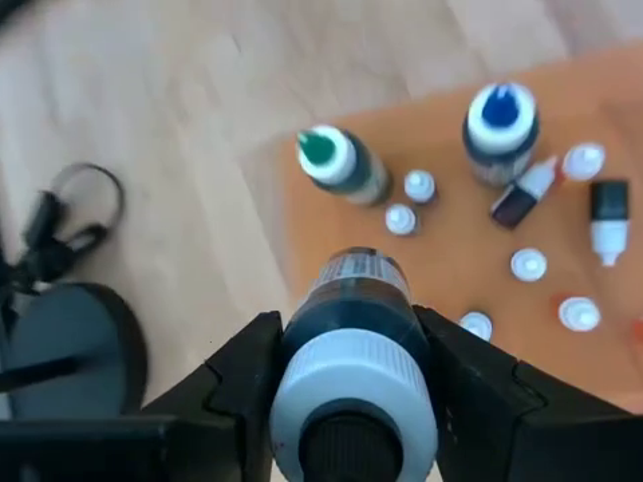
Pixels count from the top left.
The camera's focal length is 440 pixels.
### In terms of depth, which comes first from the camera: the surface at x=346, y=307 or the green-capped bottle at pixel x=338, y=162?
The surface at x=346, y=307.

### Tell me how far into the scene the surface at x=582, y=176 sits, measured from the camera.
Around 258 millimeters.

### What's the z-distance of the surface at x=23, y=316 from the camera?
Around 406 millimeters.

### Need depth of the blue-capped bottle at pixel x=498, y=125 from the camera.
Around 203 millimeters.

### Camera distance of the surface at x=244, y=443?
Around 62 millimeters.

### Estimate, in the real 3D scene, the distance from the blue-capped bottle at pixel x=498, y=125 to the green-capped bottle at pixel x=338, y=162.
Around 77 millimeters.

### What's the distance from my viewpoint to the surface at x=338, y=384?
Around 72 millimeters.

### Give me the depth of the surface at x=292, y=406.
Around 73 millimeters.

